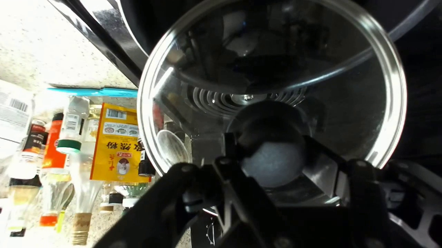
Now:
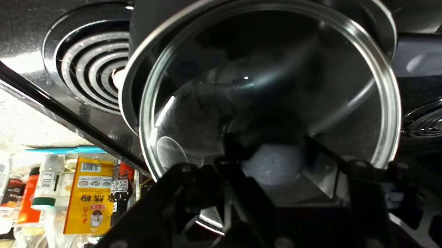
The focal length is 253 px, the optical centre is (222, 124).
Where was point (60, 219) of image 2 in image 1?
[86, 164]
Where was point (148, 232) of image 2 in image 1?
on the gripper
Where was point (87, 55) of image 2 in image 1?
out of view
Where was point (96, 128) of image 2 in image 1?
[128, 57]
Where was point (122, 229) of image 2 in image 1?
on the gripper
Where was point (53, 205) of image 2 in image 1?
[79, 149]
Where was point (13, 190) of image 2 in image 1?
[36, 136]
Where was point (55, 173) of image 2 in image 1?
[80, 116]
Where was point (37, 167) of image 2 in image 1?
[60, 112]
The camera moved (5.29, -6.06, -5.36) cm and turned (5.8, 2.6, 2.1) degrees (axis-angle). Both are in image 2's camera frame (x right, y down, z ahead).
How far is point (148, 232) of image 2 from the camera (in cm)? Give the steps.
In image 1: it moves with the camera, so can't triangulate
Depth ~ 8.1 cm
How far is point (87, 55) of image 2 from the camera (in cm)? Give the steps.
In image 1: out of view, so can't triangulate
Depth ~ 24.5 cm
